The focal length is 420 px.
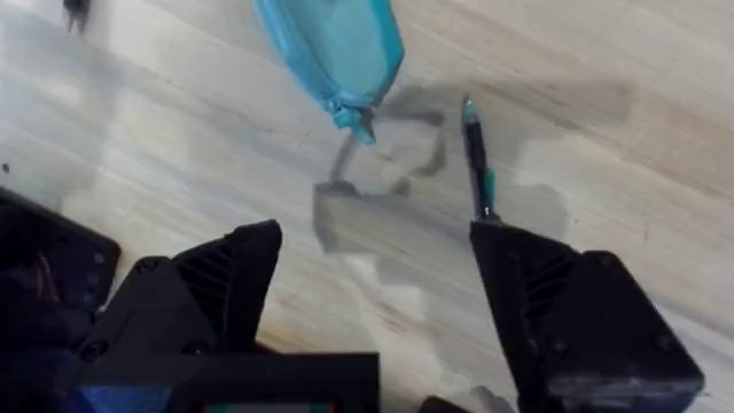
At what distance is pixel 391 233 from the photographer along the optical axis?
1.101ft

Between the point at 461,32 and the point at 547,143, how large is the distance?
10.1 cm

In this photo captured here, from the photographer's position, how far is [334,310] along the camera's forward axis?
0.357 metres

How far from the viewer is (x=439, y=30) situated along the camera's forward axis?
297 millimetres

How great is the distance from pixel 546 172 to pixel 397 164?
4.34 inches

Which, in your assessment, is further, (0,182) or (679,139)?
(0,182)

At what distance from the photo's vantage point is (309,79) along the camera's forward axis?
0.742ft

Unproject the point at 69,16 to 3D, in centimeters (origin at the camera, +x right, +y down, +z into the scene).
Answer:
(-23.6, -14.4, 32.8)

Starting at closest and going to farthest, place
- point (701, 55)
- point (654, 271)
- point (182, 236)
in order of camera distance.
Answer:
point (701, 55) < point (654, 271) < point (182, 236)

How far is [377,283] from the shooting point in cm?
34.7

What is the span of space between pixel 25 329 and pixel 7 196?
0.402 feet

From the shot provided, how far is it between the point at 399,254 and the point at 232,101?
7.03 inches

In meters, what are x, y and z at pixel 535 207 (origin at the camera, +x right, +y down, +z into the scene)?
(0.123, 0.005, 0.317)

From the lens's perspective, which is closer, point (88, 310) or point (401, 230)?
point (401, 230)

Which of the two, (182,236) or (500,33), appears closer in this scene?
(500,33)

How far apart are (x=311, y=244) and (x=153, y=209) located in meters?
0.139

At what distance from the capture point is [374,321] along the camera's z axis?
1.164 feet

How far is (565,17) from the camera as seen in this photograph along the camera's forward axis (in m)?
0.285

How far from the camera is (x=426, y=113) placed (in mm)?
311

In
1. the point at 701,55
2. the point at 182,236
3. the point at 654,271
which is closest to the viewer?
the point at 701,55

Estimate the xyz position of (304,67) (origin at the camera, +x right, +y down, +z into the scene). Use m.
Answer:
(-0.035, -0.070, 0.222)

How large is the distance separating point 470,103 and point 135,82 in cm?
26.2

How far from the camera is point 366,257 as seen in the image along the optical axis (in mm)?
343
